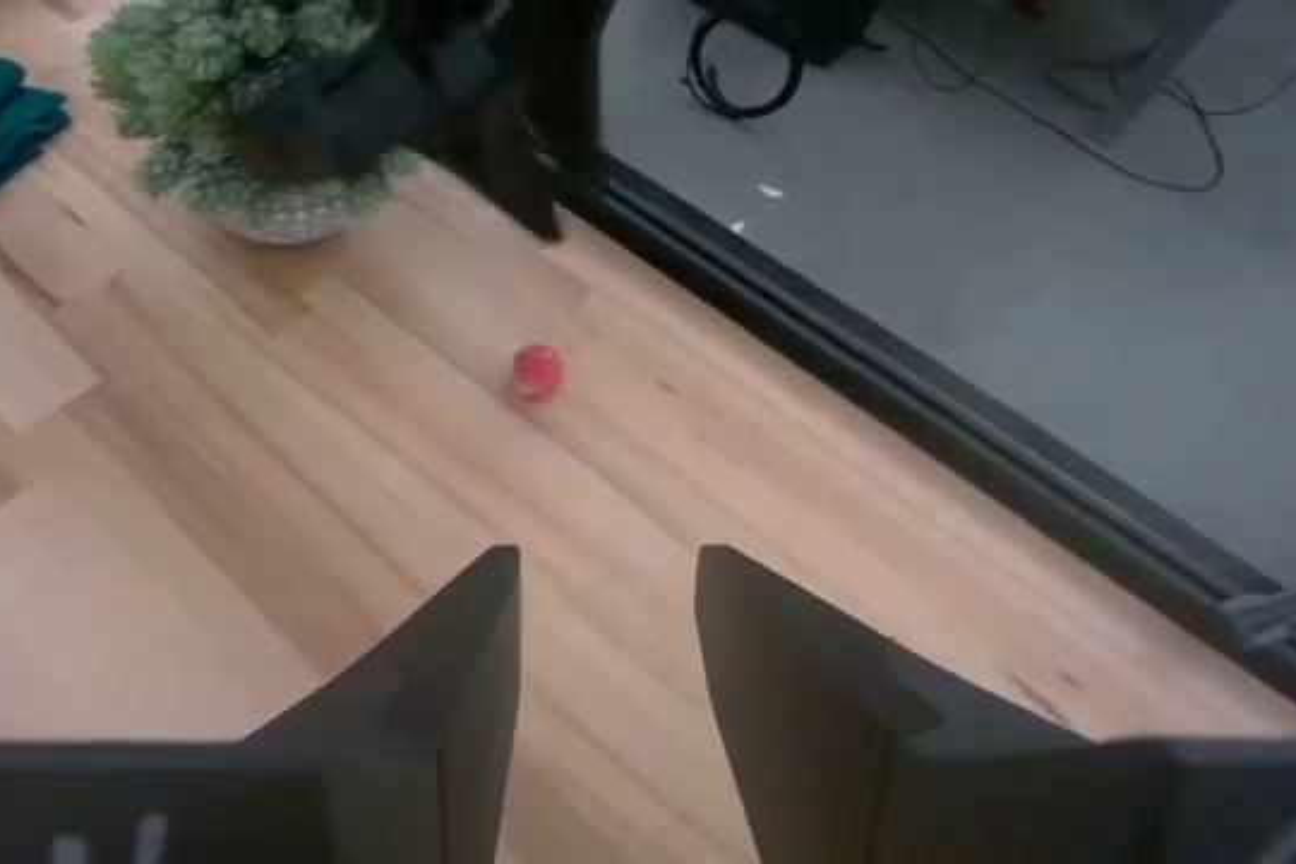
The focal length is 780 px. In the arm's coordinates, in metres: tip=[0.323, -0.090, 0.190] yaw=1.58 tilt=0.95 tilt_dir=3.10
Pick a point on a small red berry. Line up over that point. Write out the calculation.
Small red berry: at (538, 361)
Spot straight below the gripper: (528, 809)
Error right in the picture: about 0.000 m
Error up in the picture: about 0.193 m
Picture right, in the arm's axes = (cos(yaw), sin(yaw)) = (cos(1.58), sin(1.58)) = (-0.009, 1.000)
Picture up, in the arm's axes = (-sin(yaw), cos(yaw)) = (-1.000, -0.009)
Move = error right * picture right + error up * picture up = 0.000 * (-0.009, 1.000) + 0.193 * (-1.000, -0.009) = (-0.193, -0.002) m
Goal = tip + move = (0.323, -0.090) + (-0.193, -0.002) = (0.130, -0.092) m
Length of the move = sqrt((-0.193)^2 + (-0.002)^2) = 0.193 m
Lined up to begin with (within 0.02 m)? 0.193 >= 0.02, so no
